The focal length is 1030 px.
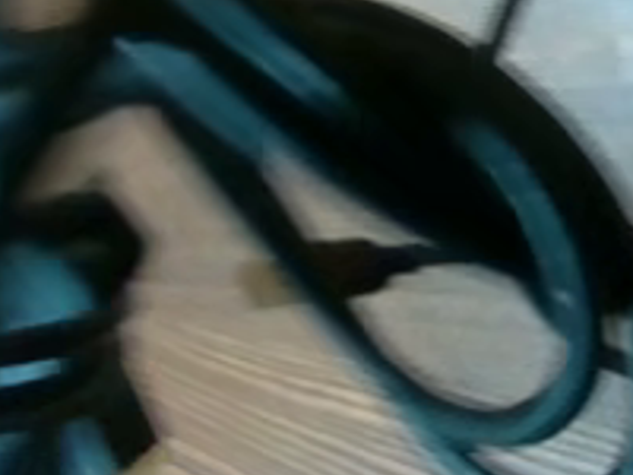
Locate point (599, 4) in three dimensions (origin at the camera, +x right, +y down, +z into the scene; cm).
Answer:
(9.2, -7.6, 32.3)

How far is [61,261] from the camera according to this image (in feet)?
0.635

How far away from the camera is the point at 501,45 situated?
1.188 feet

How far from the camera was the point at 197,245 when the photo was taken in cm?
56.9

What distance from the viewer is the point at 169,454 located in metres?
0.653

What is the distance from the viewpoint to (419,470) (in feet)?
1.495

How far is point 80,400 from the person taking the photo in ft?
0.689

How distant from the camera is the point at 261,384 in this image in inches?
21.59

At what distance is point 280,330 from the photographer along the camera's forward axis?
523 mm

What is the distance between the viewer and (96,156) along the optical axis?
0.644 metres
